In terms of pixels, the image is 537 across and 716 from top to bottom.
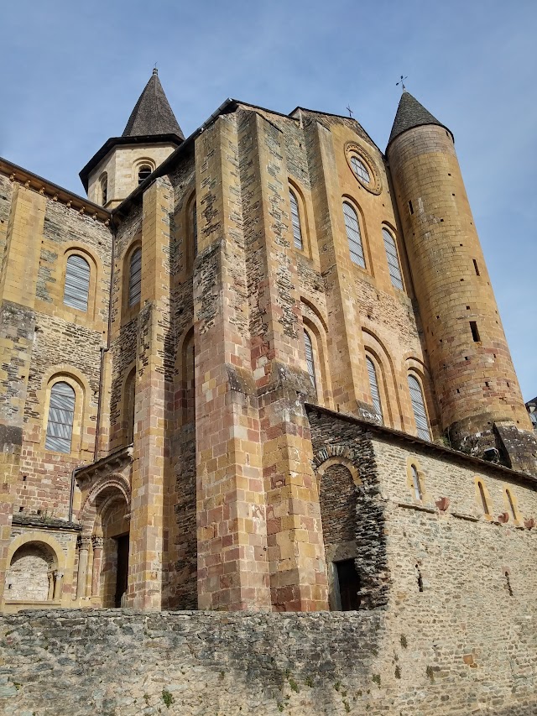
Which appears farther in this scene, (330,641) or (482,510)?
(482,510)

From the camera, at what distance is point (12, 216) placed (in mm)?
17016

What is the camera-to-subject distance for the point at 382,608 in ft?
30.4

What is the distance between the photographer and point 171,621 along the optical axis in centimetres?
694

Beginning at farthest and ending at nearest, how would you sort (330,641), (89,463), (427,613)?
1. (89,463)
2. (427,613)
3. (330,641)

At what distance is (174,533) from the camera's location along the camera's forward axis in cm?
1294

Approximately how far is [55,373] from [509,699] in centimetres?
1275

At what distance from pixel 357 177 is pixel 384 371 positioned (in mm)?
7445

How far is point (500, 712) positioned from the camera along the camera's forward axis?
10.4 m

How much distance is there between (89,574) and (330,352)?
7.97 metres

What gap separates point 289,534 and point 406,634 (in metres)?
2.48

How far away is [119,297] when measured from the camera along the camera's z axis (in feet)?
60.5

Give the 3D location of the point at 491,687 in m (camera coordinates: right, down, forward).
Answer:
(3.92, 5.80, 10.45)

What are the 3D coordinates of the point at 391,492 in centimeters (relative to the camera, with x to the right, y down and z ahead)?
(215, 235, 1039)

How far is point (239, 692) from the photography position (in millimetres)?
7043

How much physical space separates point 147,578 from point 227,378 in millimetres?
4499

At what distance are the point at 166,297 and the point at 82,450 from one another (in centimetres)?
463

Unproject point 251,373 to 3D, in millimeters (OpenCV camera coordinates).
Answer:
(-361, 335, 12492)

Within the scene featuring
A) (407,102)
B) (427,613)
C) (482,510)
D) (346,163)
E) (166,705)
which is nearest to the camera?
(166,705)

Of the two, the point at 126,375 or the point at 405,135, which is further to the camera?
the point at 405,135

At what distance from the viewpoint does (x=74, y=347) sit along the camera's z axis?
16.9 meters

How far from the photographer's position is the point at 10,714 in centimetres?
530

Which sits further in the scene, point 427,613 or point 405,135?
point 405,135
